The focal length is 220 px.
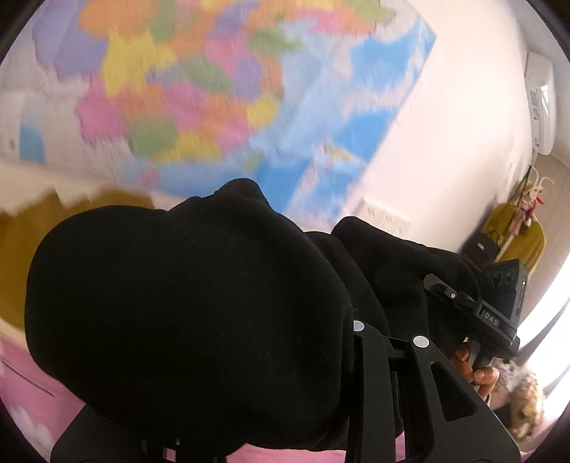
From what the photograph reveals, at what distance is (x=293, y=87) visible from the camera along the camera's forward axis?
31.6cm

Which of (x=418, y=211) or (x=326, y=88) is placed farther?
(x=418, y=211)

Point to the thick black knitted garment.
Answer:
[185,306]

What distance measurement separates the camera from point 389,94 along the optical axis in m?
0.369

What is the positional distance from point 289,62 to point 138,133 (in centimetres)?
27.6

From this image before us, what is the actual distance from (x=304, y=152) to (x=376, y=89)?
0.213 meters

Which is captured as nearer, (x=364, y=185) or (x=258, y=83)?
(x=258, y=83)

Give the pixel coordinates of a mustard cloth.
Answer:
(21, 256)

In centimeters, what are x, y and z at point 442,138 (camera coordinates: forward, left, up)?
(47.7, -46.8, 26.7)

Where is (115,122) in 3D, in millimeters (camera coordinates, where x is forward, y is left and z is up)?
(242, 275, 173)

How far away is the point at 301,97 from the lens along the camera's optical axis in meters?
0.331

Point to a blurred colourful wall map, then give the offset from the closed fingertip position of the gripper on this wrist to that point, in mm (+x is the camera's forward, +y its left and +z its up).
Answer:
(221, 93), offset (156, 100, 250)

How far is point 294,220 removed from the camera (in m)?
0.487

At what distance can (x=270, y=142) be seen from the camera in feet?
1.202

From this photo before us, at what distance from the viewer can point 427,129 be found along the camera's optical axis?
0.447 meters

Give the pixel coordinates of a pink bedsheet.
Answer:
(39, 395)

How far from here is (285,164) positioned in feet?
1.313

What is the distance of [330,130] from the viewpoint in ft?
1.271

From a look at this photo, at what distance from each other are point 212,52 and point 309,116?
20.9 cm

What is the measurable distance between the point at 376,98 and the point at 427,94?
18.1 cm

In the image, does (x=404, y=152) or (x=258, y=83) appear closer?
(x=258, y=83)
